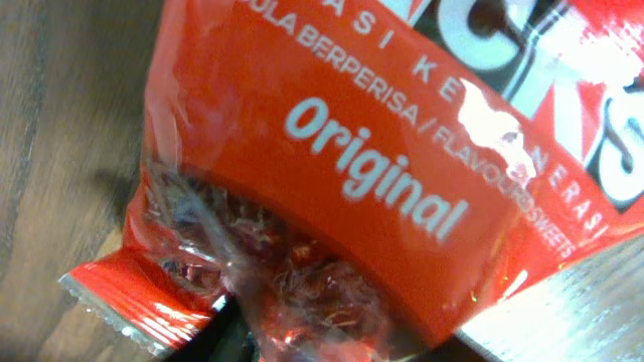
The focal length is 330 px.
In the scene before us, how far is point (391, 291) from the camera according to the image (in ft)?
0.233

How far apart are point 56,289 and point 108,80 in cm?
8.6

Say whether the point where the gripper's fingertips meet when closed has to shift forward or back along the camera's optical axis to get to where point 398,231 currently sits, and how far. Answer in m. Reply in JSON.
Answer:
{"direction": "back", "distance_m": 0.026}

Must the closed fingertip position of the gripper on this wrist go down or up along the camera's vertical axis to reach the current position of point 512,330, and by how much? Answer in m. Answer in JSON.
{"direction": "down", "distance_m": 0.022}

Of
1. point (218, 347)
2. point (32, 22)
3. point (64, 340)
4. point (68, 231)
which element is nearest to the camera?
point (218, 347)

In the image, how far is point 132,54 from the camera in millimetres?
86

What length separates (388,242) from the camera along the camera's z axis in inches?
2.71

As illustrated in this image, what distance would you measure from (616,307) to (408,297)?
9.9 cm

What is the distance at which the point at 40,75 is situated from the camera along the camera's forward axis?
0.293ft

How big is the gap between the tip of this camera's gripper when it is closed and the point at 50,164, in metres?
0.092

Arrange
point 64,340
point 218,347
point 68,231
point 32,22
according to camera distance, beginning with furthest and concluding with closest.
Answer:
point 64,340 > point 68,231 > point 32,22 > point 218,347

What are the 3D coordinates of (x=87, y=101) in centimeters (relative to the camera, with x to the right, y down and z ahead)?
(-6.6, -2.2, 9.2)

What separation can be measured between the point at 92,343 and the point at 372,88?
15.2 cm

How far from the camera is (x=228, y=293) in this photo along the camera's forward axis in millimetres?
79

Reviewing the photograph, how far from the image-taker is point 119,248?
0.366ft

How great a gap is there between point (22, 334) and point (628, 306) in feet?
0.764

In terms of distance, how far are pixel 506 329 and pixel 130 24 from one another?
0.158 meters

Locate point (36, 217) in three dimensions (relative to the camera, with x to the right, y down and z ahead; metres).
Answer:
(-0.095, 0.013, 0.109)

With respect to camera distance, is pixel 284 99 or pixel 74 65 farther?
pixel 74 65

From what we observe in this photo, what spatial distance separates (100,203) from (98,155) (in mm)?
17

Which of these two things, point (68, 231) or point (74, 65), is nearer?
point (74, 65)

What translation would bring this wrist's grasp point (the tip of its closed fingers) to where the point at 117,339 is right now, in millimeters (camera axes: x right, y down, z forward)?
(-82, 31, 38)

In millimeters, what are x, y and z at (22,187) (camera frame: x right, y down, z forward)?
(-96, 3, 104)

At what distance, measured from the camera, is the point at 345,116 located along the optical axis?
65 millimetres

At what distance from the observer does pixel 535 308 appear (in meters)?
0.117

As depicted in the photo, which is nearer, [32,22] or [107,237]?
[32,22]

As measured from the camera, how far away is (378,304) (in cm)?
7.2
